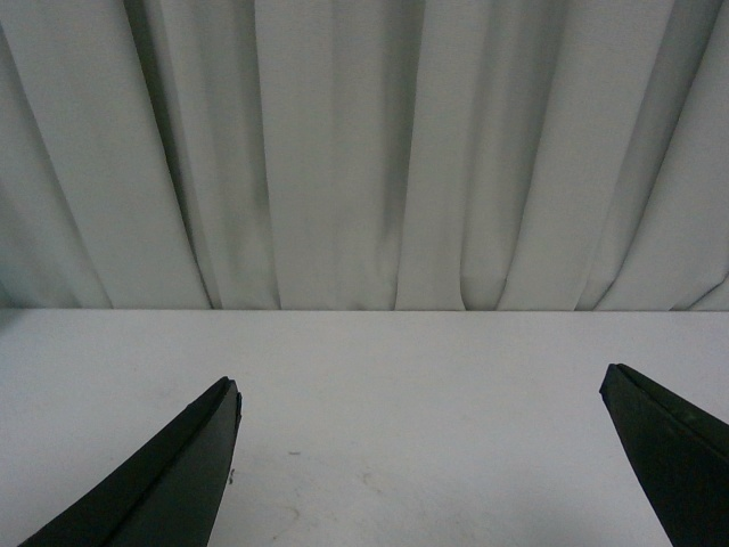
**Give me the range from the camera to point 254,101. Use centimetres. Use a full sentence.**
The camera is separated from point 254,101 by 43.8 centimetres.

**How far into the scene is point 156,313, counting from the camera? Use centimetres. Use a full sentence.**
The camera's distance to point 156,313 comes out to 58.1 centimetres.

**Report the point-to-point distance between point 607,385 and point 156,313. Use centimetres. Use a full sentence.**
Measured point to point, point 607,385 and point 156,313 are 57.9 centimetres apart.

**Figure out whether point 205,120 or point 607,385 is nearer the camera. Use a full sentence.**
When point 607,385 and point 205,120 are compared by distance to the camera, the closer is point 607,385.

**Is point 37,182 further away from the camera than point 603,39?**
yes

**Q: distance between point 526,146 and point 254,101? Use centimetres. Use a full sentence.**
The vector from point 526,146 to point 254,101 has a length of 27.7 centimetres.

